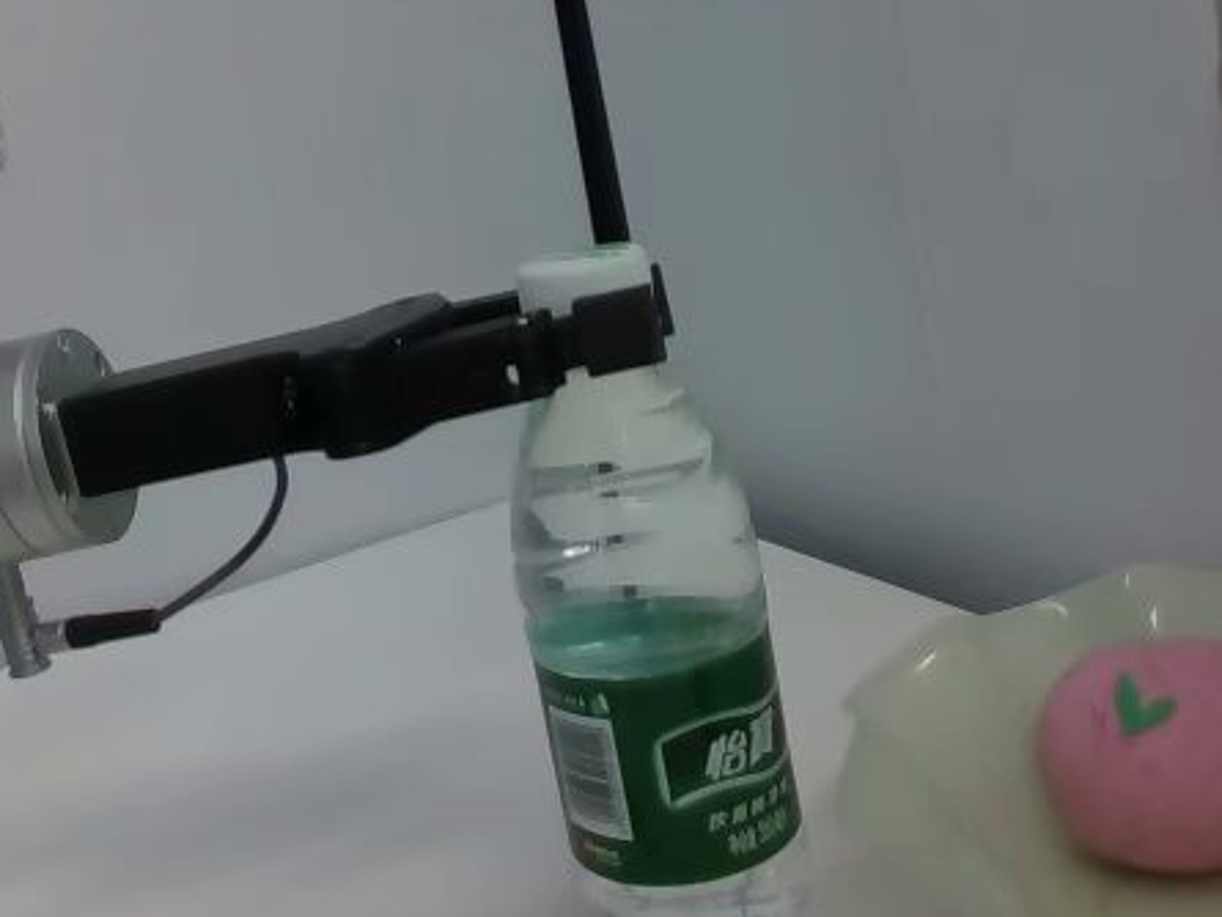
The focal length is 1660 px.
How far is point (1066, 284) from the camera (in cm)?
59.5
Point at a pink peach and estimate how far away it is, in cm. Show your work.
Pixel: (1168, 753)
Endpoints: (1155, 640), (1194, 875)
Size in pixels = √((1194 − 1155)² + (875 − 640)²) = 238 px
Physical size ≈ 6.2 cm
Distance = focal length × physical size / size in pixels = 1660 × 6.2 / 238 = 43.2 cm
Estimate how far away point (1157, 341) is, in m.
0.564
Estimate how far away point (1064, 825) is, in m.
0.463
